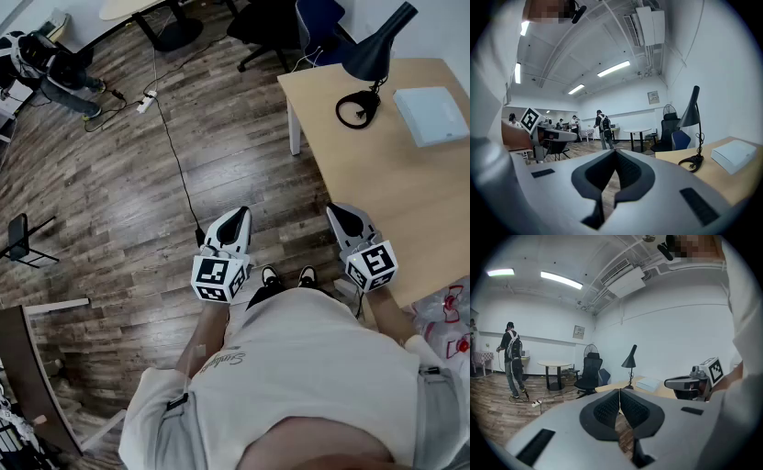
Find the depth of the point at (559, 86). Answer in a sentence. Its depth is about 3.24 m.
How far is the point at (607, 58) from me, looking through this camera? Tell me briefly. 2.13 m or so.
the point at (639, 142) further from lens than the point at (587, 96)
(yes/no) No
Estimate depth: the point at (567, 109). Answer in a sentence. That's 4.26 m.
